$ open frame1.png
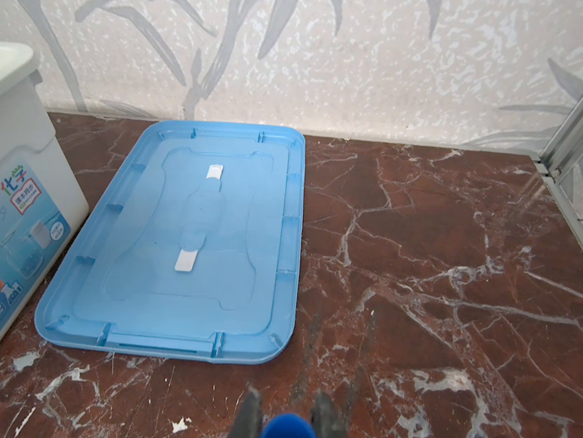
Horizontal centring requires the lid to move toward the right.
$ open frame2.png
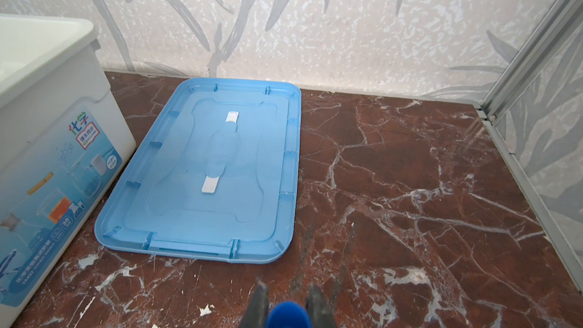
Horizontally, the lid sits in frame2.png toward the left.
